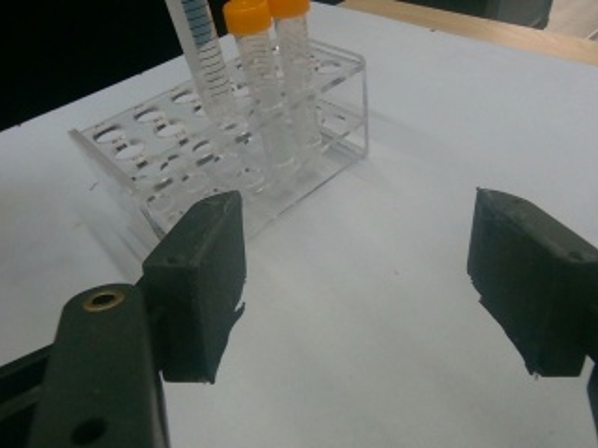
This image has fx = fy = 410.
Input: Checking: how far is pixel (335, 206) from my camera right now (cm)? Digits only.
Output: 26.0
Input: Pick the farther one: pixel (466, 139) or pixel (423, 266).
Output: pixel (466, 139)
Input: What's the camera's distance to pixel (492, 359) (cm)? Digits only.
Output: 17.6
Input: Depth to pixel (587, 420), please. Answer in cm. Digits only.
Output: 15.2
